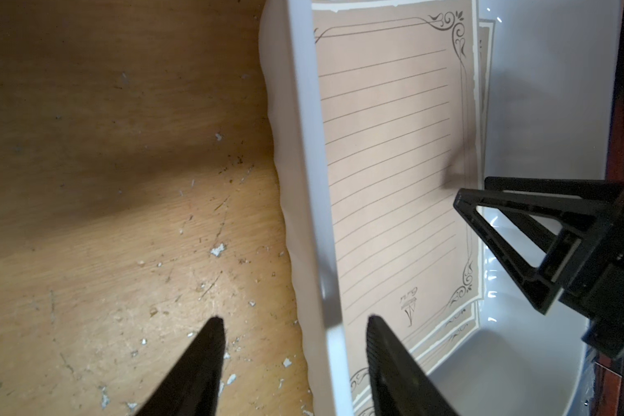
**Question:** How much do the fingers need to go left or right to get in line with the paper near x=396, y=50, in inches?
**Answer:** The horizontal offset in the image from the tool tip to the paper near x=396, y=50 is 2.7 inches to the right.

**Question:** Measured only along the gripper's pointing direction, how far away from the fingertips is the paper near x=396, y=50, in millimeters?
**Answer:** Looking down the gripper's axis, the fingertips are behind the paper near x=396, y=50 by 130 millimeters.

